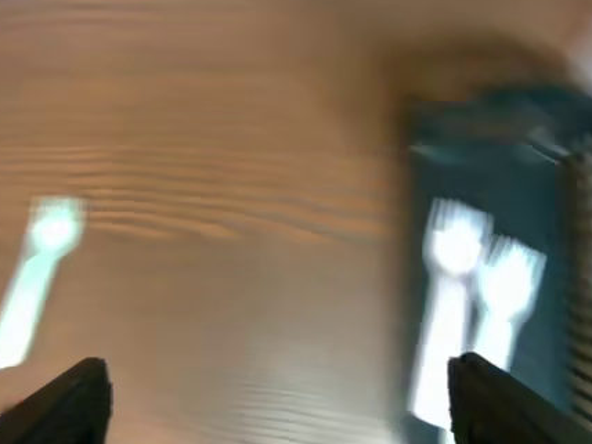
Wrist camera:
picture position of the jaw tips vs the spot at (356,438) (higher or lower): higher
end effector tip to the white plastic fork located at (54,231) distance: 37 cm
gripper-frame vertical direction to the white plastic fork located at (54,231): down
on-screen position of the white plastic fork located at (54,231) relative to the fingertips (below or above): above
